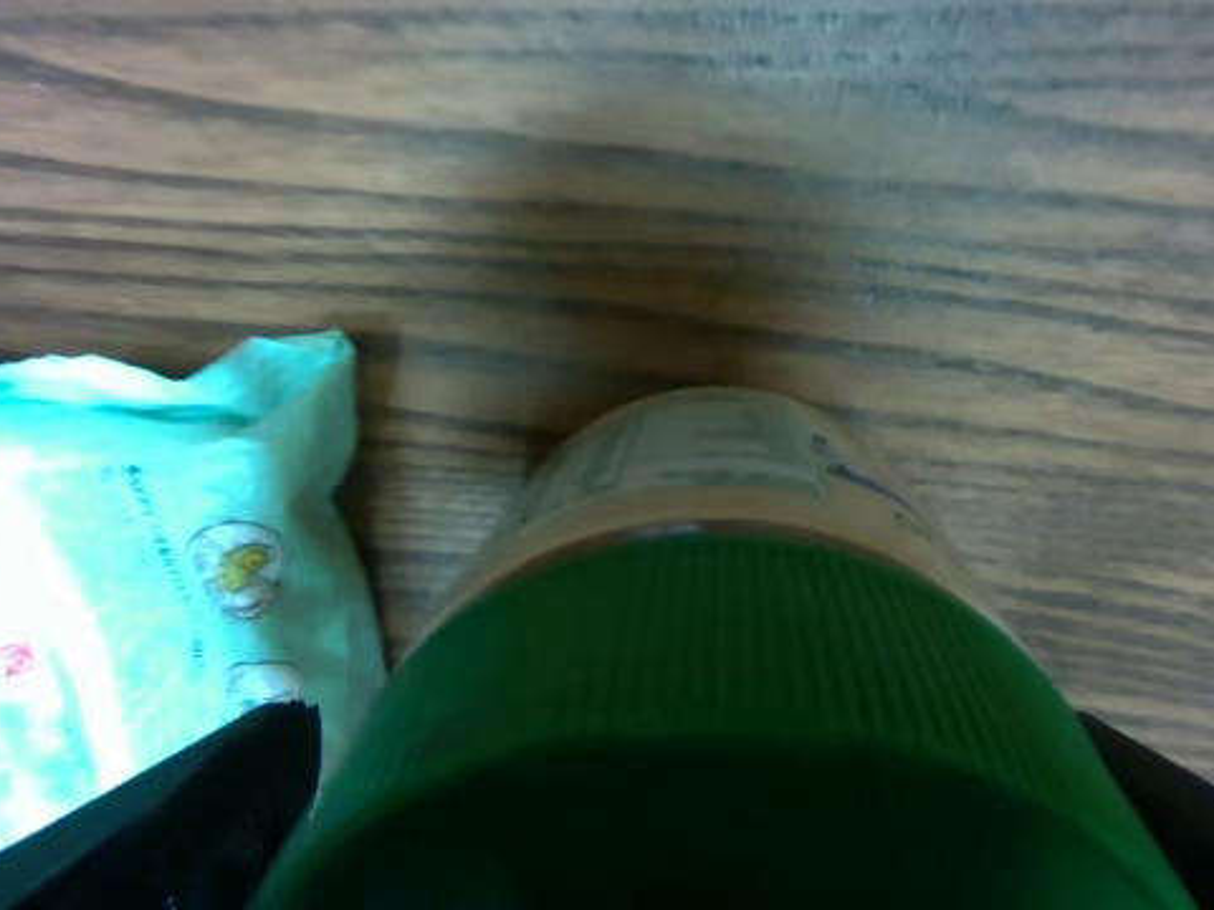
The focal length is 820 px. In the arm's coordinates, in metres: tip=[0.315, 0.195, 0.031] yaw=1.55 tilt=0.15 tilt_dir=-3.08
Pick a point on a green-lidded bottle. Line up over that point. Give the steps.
Green-lidded bottle: at (674, 585)
Spot straight below the gripper: (684, 605)
Error right in the picture ≈ -0.001 m
Error up in the picture ≈ 0.031 m
Picture right, in the arm's axes = (cos(yaw), sin(yaw)) = (cos(1.55), sin(1.55)) = (0.021, 1.000)
Picture up, in the arm's axes = (-sin(yaw), cos(yaw)) = (-1.000, 0.021)
Move = error right · picture right + error up · picture up = -0.001 · (0.021, 1.000) + 0.031 · (-1.000, 0.021) = (-0.031, 0.000) m
New position = tip + move = (0.315, 0.195) + (-0.031, 0.000) = (0.284, 0.195) m
Distance to move = √((-0.031)² + 0.000²) = 0.031 m
Lined up before moving (within 0.02 m)? 0.031 ≥ 0.02, so no
